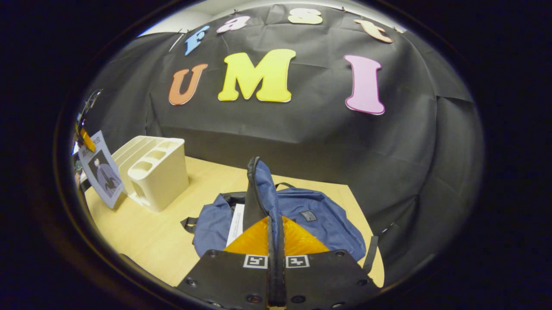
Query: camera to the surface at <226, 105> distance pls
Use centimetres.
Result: 56.4 centimetres
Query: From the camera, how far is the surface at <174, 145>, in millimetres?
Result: 400 millimetres
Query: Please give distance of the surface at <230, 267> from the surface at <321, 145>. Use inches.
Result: 21.4 inches
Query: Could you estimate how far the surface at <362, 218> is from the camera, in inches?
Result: 15.3 inches
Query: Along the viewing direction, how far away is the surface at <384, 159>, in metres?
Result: 0.460 metres
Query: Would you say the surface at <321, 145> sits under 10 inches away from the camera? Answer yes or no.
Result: no
